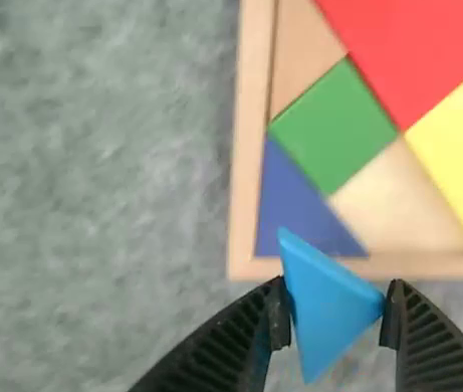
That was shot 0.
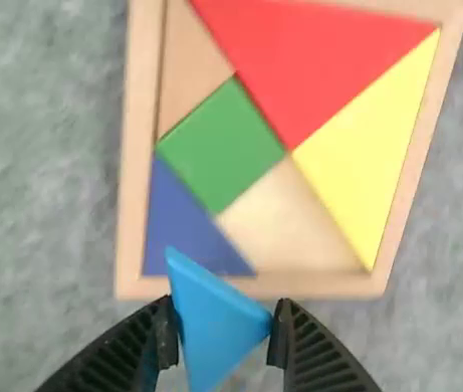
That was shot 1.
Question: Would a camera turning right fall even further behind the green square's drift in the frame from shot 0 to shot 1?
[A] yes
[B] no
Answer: [A]

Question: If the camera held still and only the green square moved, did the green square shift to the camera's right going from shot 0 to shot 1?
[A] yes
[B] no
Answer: [B]

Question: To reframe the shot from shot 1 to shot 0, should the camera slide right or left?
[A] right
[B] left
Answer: [B]

